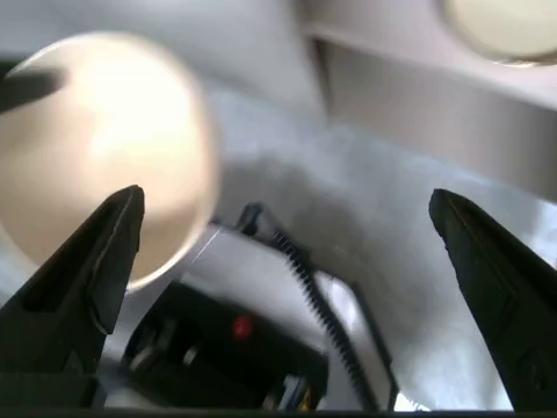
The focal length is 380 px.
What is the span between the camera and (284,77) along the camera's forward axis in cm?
48.4

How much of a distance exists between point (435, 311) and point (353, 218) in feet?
0.71

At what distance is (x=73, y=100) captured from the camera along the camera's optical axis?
236 mm

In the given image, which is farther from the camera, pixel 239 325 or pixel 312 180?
pixel 312 180

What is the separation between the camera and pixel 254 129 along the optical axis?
2.592 feet

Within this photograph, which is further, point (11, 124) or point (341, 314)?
point (341, 314)

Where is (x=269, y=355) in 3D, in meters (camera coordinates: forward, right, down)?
(0.523, -0.013, 0.200)

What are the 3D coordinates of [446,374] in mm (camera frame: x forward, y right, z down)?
(675, 289, 287)

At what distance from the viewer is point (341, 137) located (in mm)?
748

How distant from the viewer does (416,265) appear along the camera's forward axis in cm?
70.1

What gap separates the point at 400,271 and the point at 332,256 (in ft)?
0.41

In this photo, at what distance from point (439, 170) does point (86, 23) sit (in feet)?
2.18

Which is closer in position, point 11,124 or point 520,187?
point 11,124

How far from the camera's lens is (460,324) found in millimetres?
675

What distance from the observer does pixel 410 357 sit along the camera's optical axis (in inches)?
27.25

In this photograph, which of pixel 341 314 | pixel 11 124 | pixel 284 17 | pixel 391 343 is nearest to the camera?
pixel 11 124

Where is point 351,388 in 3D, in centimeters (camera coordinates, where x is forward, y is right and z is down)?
(49.4, 9.2, 23.0)

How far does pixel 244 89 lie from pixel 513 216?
0.51m

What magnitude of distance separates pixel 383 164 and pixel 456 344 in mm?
341

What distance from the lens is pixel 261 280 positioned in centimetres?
53.5

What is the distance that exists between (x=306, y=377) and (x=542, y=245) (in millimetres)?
456

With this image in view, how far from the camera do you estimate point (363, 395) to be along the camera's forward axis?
1.605 feet

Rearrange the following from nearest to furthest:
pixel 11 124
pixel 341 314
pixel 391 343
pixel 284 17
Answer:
pixel 11 124 < pixel 284 17 < pixel 341 314 < pixel 391 343
